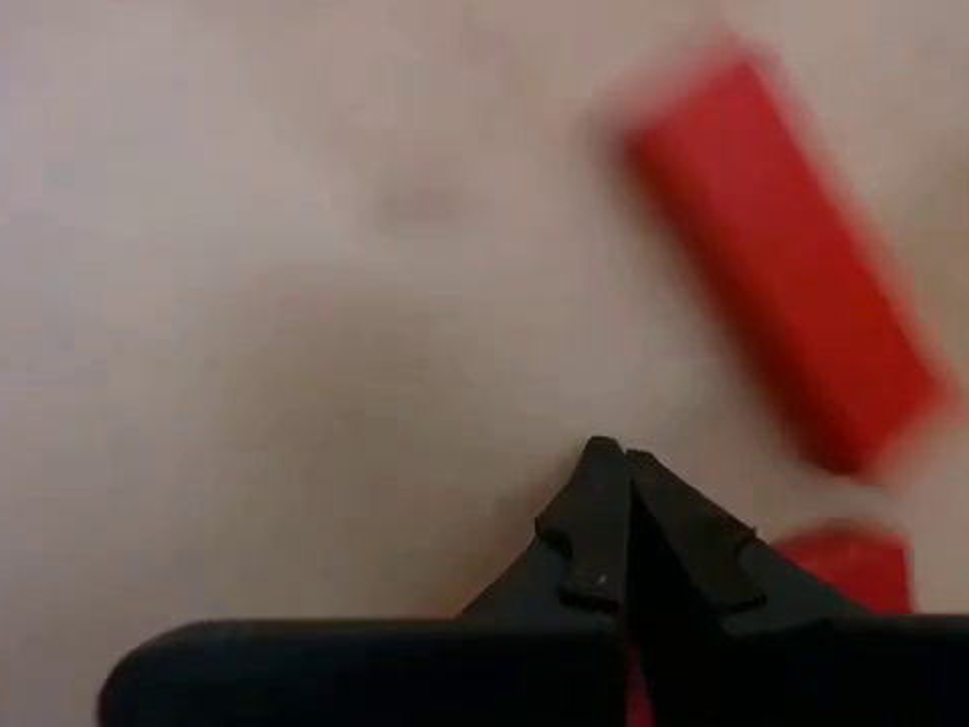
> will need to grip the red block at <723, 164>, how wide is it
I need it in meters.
0.026
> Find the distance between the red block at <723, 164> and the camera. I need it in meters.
0.098
